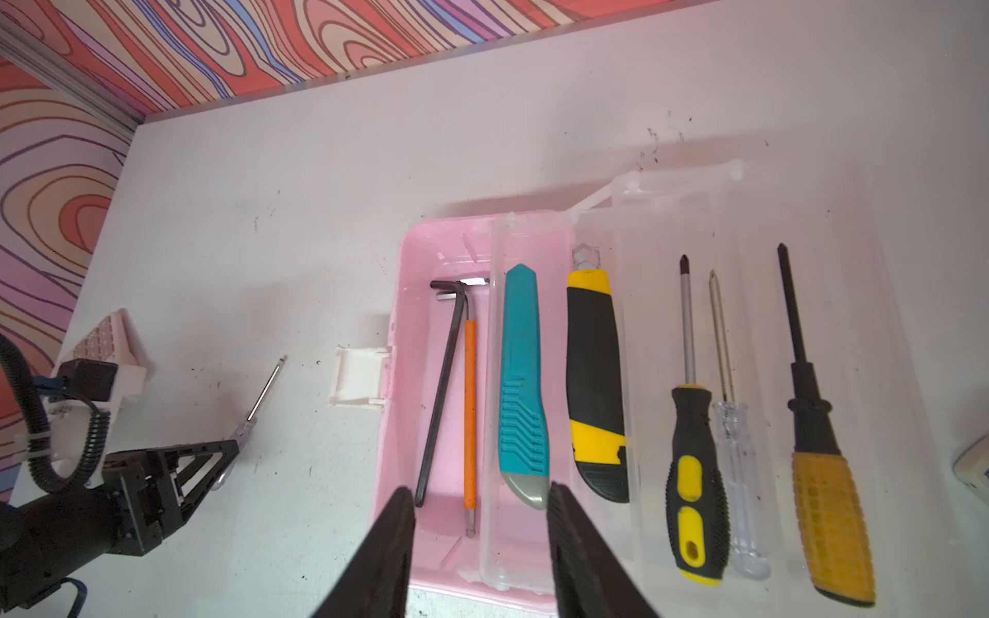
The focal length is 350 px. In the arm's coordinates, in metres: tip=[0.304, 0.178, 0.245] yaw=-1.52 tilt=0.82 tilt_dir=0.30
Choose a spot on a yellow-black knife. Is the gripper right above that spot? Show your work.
Yellow-black knife: at (593, 385)
Going straight down, the gripper lands at: (527, 461)
Error right in the picture ~ 0.045 m
Error up in the picture ~ 0.044 m
Picture right, in the arm's axes = (cos(yaw), sin(yaw)) = (cos(-1.52), sin(-1.52)) = (0.051, -0.999)
Picture up, in the arm's axes = (-sin(yaw), cos(yaw)) = (0.999, 0.051)
Move = error right * picture right + error up * picture up = 0.045 * (0.051, -0.999) + 0.044 * (0.999, 0.051) = (0.046, -0.043) m
New position = tip + move = (0.304, 0.178) + (0.046, -0.043) = (0.350, 0.135) m
Length of the move = sqrt(0.046**2 + (-0.043)**2) = 0.063 m
Lined up (within 0.02 m)? 0.063 >= 0.02, so no
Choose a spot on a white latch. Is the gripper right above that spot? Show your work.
White latch: at (359, 382)
Going straight down, the gripper lands at: (527, 461)
Error right in the picture ~ -0.144 m
Error up in the picture ~ 0.056 m
Picture right, in the arm's axes = (cos(yaw), sin(yaw)) = (cos(-1.52), sin(-1.52)) = (0.051, -0.999)
Picture up, in the arm's axes = (-sin(yaw), cos(yaw)) = (0.999, 0.051)
Move = error right * picture right + error up * picture up = -0.144 * (0.051, -0.999) + 0.056 * (0.999, 0.051) = (0.049, 0.147) m
New position = tip + move = (0.304, 0.178) + (0.049, 0.147) = (0.353, 0.325) m
Length of the move = sqrt(0.049**2 + 0.147**2) = 0.155 m
Lined up (within 0.02 m)? 0.155 >= 0.02, so no
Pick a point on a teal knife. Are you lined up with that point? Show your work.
Teal knife: at (523, 385)
Going straight down, the gripper lands at: (527, 461)
Error right in the picture ~ -0.001 m
Error up in the picture ~ 0.046 m
Picture right, in the arm's axes = (cos(yaw), sin(yaw)) = (cos(-1.52), sin(-1.52)) = (0.051, -0.999)
Picture up, in the arm's axes = (-sin(yaw), cos(yaw)) = (0.999, 0.051)
Move = error right * picture right + error up * picture up = -0.001 * (0.051, -0.999) + 0.046 * (0.999, 0.051) = (0.046, 0.003) m
New position = tip + move = (0.304, 0.178) + (0.046, 0.003) = (0.350, 0.181) m
Length of the move = sqrt(0.046**2 + 0.003**2) = 0.046 m
Lined up (within 0.02 m)? 0.046 >= 0.02, so no
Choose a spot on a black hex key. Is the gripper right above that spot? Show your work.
Black hex key: at (443, 385)
Going straight down, the gripper lands at: (527, 461)
Error right in the picture ~ -0.086 m
Error up in the picture ~ 0.057 m
Picture right, in the arm's axes = (cos(yaw), sin(yaw)) = (cos(-1.52), sin(-1.52)) = (0.051, -0.999)
Picture up, in the arm's axes = (-sin(yaw), cos(yaw)) = (0.999, 0.051)
Move = error right * picture right + error up * picture up = -0.086 * (0.051, -0.999) + 0.057 * (0.999, 0.051) = (0.053, 0.089) m
New position = tip + move = (0.304, 0.178) + (0.053, 0.089) = (0.357, 0.267) m
Length of the move = sqrt(0.053**2 + 0.089**2) = 0.104 m
Lined up (within 0.02 m)? 0.104 >= 0.02, so no
